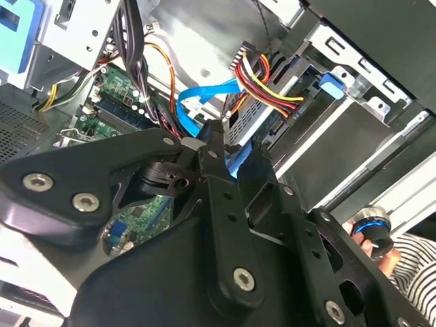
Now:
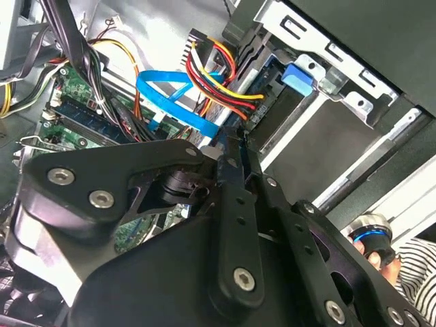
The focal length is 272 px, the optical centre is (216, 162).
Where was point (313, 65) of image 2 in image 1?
[345, 74]
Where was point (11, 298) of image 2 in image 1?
hidden
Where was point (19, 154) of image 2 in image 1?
[58, 145]
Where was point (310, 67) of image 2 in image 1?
[342, 76]
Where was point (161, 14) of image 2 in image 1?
[196, 22]
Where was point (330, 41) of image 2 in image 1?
[362, 57]
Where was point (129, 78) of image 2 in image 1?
[162, 78]
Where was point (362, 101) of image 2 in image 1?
[381, 104]
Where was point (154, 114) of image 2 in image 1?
[189, 111]
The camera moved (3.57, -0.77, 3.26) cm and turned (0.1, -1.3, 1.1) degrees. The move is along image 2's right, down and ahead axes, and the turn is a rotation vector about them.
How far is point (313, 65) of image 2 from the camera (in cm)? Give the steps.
Same point in image 1: (345, 74)
Lens distortion: small
Without the rotation = (345, 74) rotated by (-0.1, 1.3, -1.1) degrees = (351, 71)
Parallax in x = 351 - 313 = 38 px
Pixels from centre = 351 - 216 = 135 px
Depth = (focal length * move right - pixels from centre * move ahead) / parallax = (272 * 3.57 - 135 * 3.26) / 38 = (971.04 - 440.1) / 38 = 530.94 / 38 = 14.0 cm
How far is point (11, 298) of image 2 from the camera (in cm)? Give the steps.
Same point in image 1: hidden, so can't triangulate
Depth: about 29.9 cm
